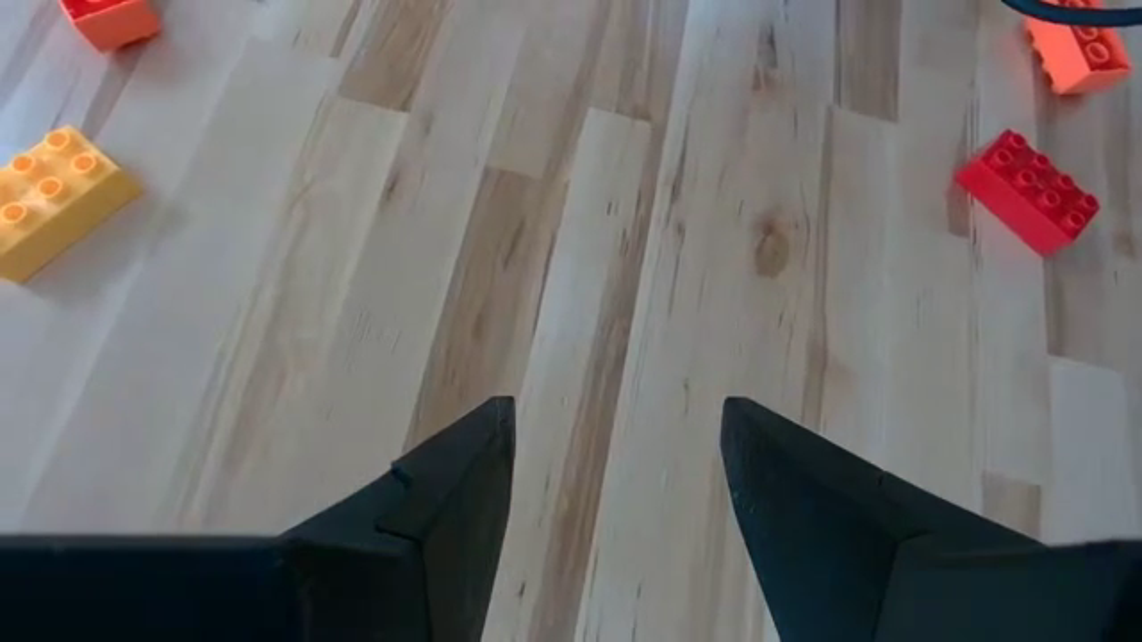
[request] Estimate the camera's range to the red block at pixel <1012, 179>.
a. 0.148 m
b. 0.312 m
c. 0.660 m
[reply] b.
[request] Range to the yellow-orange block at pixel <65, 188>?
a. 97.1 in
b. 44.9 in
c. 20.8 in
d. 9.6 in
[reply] d.
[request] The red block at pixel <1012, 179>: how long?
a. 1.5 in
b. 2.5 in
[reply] b.
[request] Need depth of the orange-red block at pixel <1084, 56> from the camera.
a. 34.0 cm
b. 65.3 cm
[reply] a.
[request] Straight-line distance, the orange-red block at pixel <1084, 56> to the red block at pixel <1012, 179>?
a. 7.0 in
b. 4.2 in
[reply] b.
